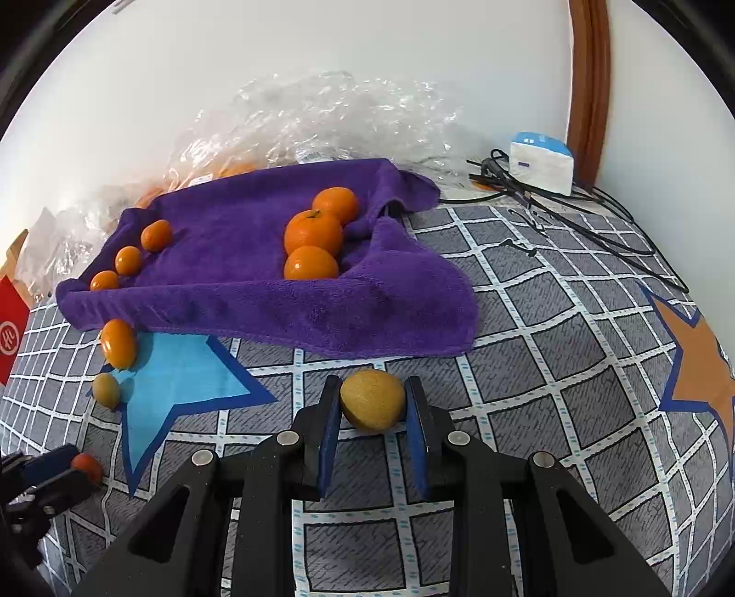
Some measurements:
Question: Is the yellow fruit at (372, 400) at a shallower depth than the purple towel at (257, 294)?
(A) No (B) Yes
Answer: (B)

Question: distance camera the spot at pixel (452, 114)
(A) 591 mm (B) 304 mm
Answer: (B)

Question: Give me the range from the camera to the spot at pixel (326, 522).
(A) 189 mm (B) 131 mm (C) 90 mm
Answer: (C)

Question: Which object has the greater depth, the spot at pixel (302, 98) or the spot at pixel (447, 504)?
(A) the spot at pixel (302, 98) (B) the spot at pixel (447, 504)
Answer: (A)

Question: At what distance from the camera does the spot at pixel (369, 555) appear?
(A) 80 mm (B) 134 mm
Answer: (A)

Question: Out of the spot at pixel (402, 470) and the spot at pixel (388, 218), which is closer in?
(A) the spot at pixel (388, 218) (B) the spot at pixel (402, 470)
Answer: (B)

